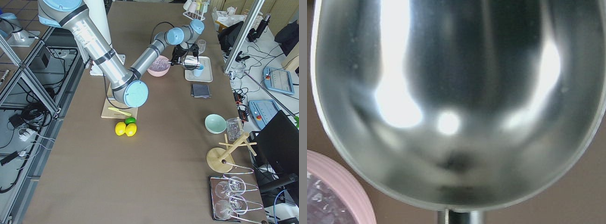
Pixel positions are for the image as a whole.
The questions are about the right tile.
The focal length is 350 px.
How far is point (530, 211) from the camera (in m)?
0.366
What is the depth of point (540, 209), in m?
0.363
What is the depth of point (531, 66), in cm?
13.6
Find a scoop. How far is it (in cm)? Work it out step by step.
Pixel: (459, 72)
Edge pixels: (330, 139), (591, 139)
Size in the image = 591 − 330 = 261 px
Actual size ≈ 9.9 cm
Depth = focal length × actual size / size in the image = 350 × 9.9 / 261 = 13.3 cm
